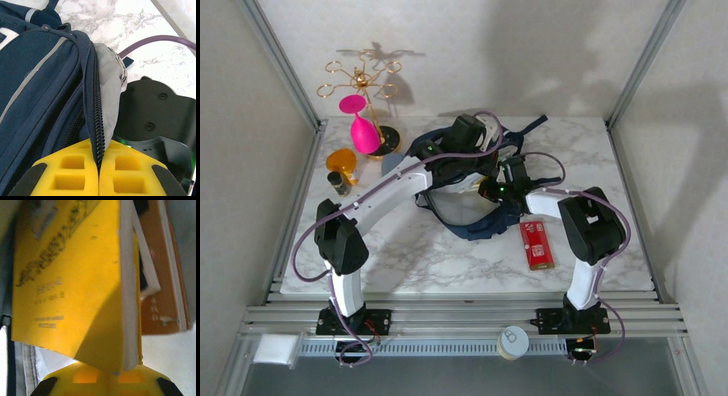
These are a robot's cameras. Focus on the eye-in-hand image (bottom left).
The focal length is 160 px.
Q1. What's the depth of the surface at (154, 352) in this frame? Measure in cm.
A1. 11.6

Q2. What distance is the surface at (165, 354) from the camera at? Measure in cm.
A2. 11.0

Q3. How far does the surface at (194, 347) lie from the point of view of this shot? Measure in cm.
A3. 9.7

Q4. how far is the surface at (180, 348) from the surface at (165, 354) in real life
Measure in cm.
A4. 1.2

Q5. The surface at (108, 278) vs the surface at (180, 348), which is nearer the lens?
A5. surface at (108, 278)

